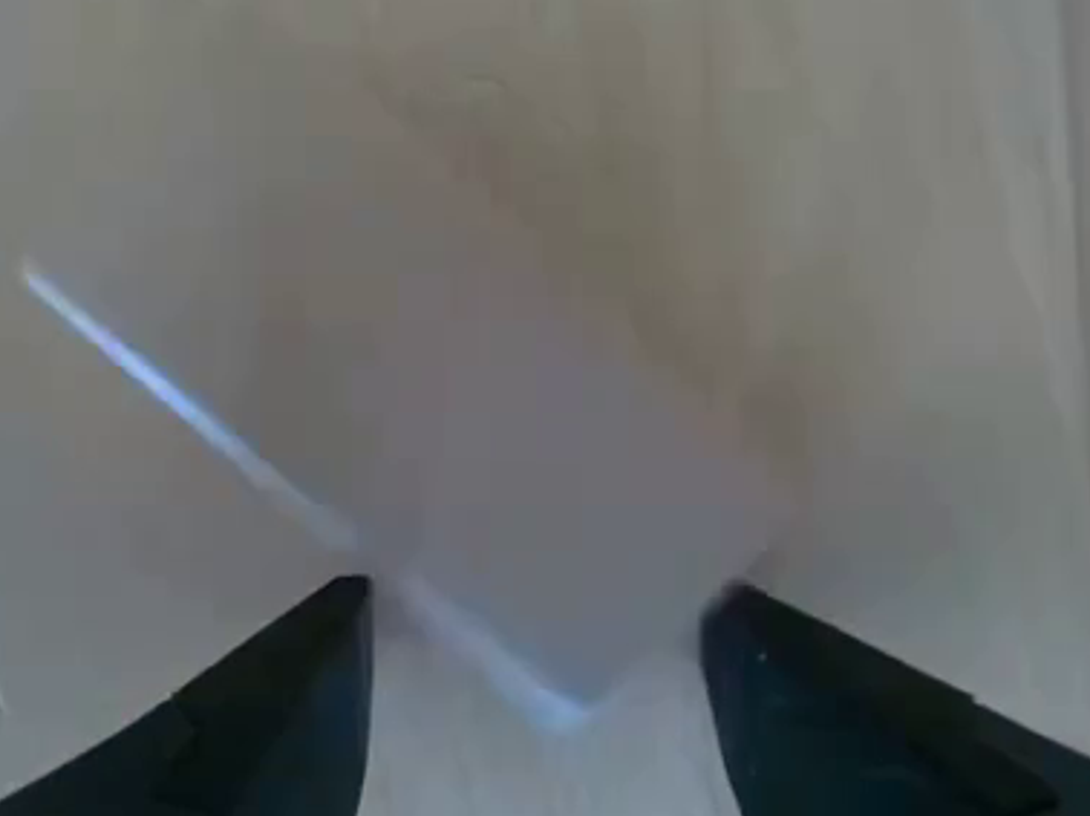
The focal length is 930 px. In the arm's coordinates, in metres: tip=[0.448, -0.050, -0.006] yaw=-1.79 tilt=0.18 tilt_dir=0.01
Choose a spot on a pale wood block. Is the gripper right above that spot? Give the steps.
Pale wood block: at (560, 514)
Where the gripper would land: (529, 622)
Gap right in the picture: about 0.003 m
Gap up in the picture: about 0.013 m
Picture right, in the arm's axes = (cos(yaw), sin(yaw)) = (cos(-1.79), sin(-1.79)) = (-0.217, -0.976)
Picture up, in the arm's axes = (-sin(yaw), cos(yaw)) = (0.976, -0.217)
Move = gap right * picture right + gap up * picture up = 0.003 * (-0.217, -0.976) + 0.013 * (0.976, -0.217) = (0.012, -0.006) m
New position = tip + move = (0.448, -0.050) + (0.012, -0.006) = (0.460, -0.056) m
Distance to move = sqrt(0.012^2 + (-0.006)^2) = 0.013 m
Lined up (within 0.02 m)? 0.013 < 0.02, so yes
